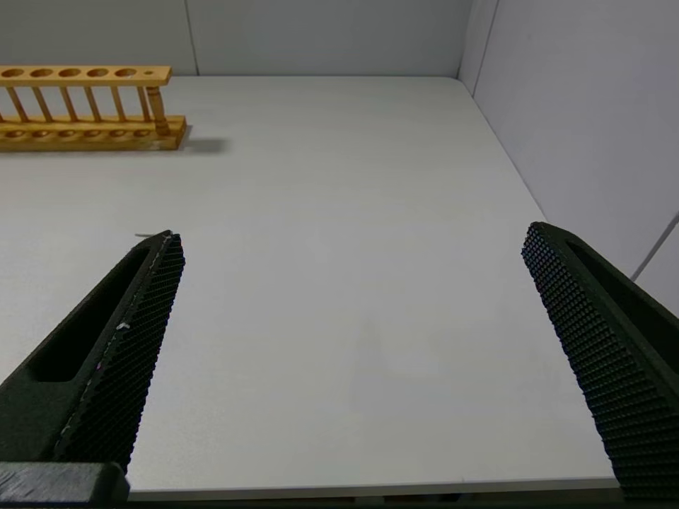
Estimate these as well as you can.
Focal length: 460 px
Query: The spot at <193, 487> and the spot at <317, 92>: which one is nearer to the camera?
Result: the spot at <193, 487>
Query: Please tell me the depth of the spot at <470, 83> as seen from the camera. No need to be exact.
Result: approximately 0.75 m
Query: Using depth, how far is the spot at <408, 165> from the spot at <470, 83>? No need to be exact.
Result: approximately 0.27 m
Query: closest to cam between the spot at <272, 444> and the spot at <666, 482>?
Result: the spot at <666, 482>
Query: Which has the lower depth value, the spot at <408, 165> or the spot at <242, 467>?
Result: the spot at <242, 467>
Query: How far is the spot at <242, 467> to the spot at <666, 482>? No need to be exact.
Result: approximately 0.21 m
